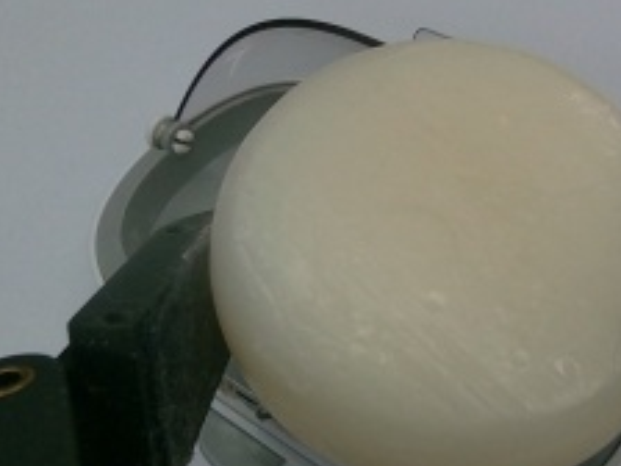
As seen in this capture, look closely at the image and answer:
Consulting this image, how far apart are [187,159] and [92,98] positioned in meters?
0.099

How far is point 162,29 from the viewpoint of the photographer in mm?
251

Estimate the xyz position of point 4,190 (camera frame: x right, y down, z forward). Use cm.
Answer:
(-10.9, -1.6, 23.3)

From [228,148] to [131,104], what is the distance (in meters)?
0.083

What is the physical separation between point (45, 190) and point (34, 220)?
0.48 inches

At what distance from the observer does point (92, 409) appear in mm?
71

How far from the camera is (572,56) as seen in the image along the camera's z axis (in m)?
0.196

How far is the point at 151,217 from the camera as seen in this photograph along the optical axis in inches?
6.21

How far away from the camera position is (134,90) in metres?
0.239

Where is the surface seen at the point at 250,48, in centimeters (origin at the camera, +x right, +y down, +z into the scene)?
(-1.4, -4.6, 15.4)

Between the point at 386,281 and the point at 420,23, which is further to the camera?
the point at 420,23

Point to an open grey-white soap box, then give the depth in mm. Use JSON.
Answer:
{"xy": [164, 181], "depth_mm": 161}

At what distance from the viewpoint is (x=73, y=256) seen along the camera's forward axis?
8.33 inches

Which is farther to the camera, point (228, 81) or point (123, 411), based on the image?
point (228, 81)

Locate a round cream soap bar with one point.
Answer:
[450,264]

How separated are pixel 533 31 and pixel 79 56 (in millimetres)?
179

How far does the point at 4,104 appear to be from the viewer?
0.254 metres

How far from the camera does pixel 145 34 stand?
9.91 inches

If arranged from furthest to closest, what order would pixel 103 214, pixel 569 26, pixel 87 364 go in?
1. pixel 569 26
2. pixel 103 214
3. pixel 87 364
